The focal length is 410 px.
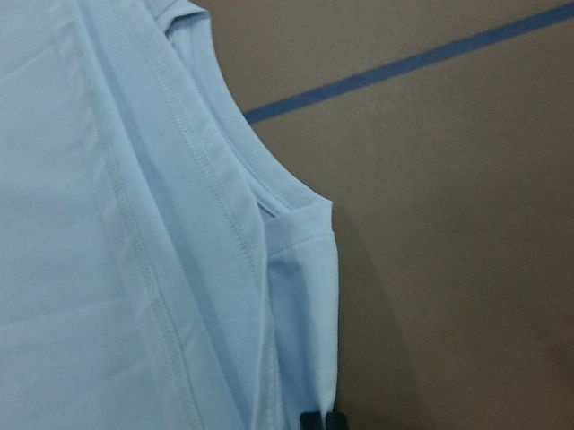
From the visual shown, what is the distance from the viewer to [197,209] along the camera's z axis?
0.705ft

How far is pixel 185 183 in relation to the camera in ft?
0.729

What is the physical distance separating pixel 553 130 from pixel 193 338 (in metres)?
0.204

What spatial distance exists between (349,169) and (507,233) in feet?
0.265

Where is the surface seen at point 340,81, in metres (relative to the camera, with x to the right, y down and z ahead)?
(0.030, -0.076, 0.240)

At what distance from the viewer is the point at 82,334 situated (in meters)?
0.206

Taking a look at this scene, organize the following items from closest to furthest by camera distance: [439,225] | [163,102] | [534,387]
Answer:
[534,387] < [439,225] < [163,102]

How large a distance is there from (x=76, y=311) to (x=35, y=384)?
38 millimetres

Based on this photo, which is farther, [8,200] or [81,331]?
[8,200]

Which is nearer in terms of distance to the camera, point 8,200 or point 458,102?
point 458,102

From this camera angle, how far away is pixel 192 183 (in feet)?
0.724

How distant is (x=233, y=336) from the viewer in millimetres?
187

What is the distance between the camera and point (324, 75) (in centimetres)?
24.4

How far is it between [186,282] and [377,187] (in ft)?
0.349

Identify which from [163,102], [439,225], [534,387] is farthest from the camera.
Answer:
[163,102]

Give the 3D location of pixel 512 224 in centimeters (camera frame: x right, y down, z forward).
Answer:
(10.5, 0.5, 19.4)

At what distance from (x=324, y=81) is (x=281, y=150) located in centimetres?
5.2

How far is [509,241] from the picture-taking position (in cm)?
19.1

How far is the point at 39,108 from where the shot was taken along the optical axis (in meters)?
0.270

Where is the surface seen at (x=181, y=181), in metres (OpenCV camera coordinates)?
(-0.057, -0.017, 0.223)

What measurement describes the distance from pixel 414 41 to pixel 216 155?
0.134 m

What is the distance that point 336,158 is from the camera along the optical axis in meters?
0.221

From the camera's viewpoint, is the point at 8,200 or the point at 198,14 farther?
the point at 198,14
